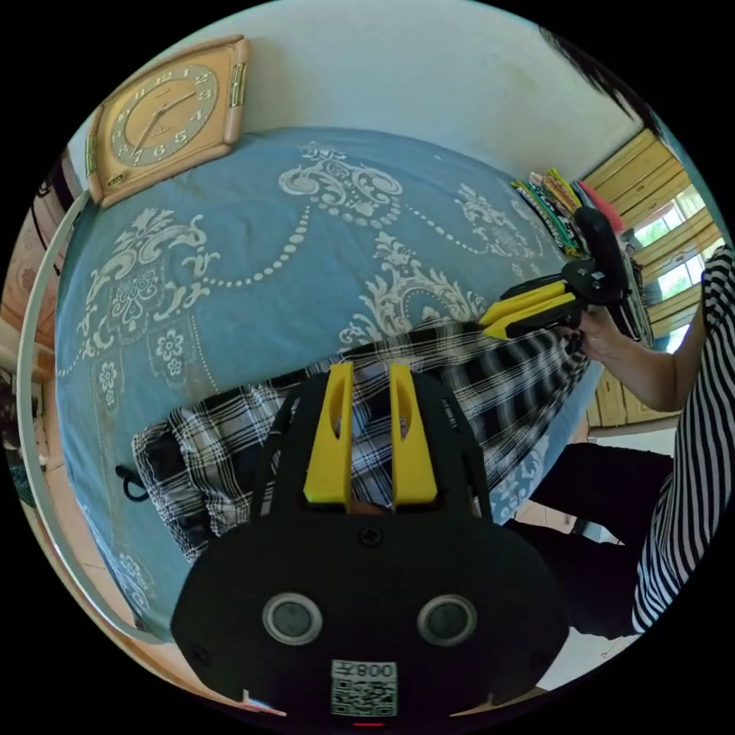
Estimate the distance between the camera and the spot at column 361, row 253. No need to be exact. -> about 25 cm
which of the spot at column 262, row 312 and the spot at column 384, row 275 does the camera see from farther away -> the spot at column 384, row 275
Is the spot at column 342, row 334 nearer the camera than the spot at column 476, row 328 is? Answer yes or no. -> yes
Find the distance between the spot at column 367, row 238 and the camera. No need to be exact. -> about 26 cm
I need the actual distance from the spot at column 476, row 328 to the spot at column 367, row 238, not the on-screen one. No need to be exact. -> about 19 cm
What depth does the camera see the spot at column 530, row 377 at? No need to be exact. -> about 28 cm
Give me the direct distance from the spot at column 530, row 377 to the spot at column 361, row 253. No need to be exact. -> about 31 cm
